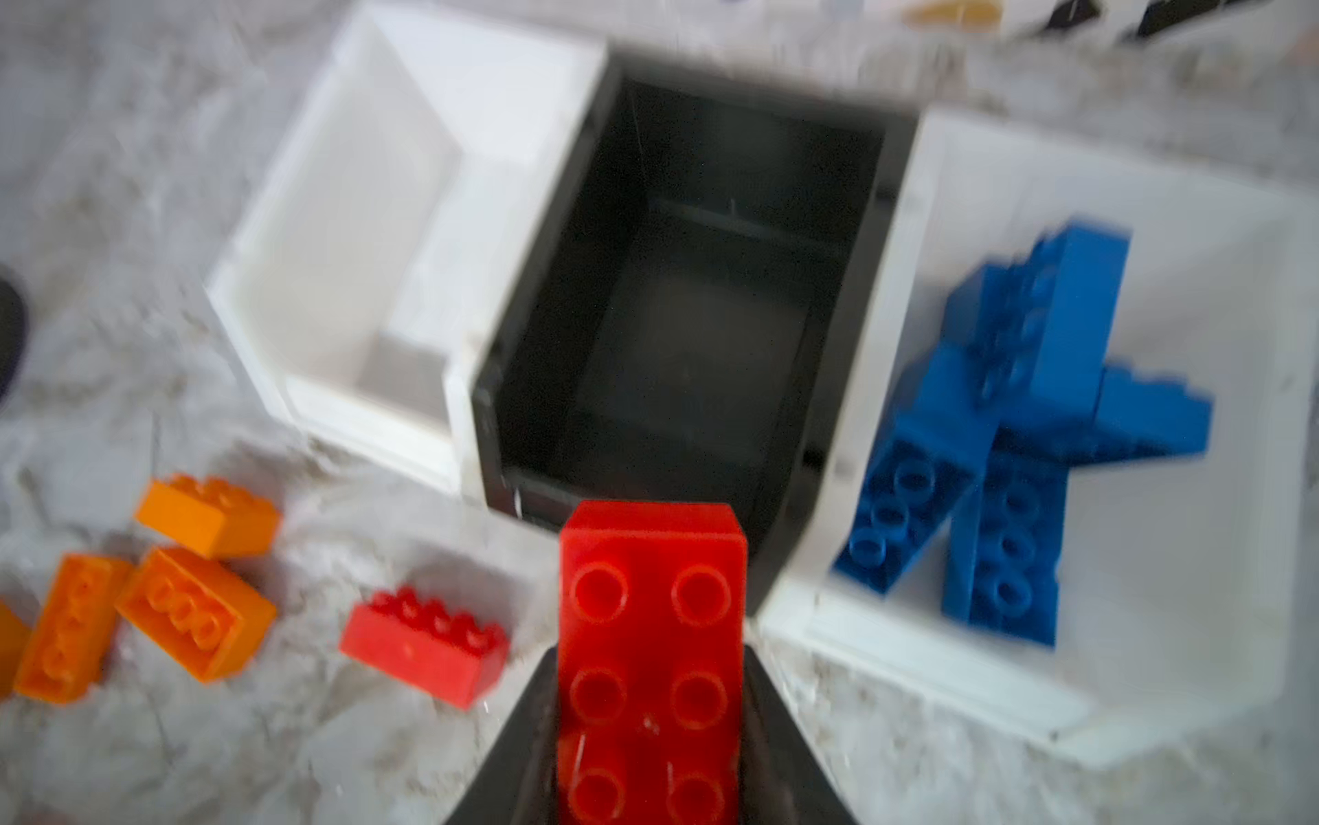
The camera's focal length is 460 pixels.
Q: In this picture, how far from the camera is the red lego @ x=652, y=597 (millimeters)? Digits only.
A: 76
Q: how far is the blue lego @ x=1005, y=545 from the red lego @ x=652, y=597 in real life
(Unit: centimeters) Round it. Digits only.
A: 18
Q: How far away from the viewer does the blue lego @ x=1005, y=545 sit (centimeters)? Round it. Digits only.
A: 18
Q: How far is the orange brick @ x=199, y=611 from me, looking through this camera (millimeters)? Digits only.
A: 220
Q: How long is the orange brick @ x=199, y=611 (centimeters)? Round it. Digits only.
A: 7
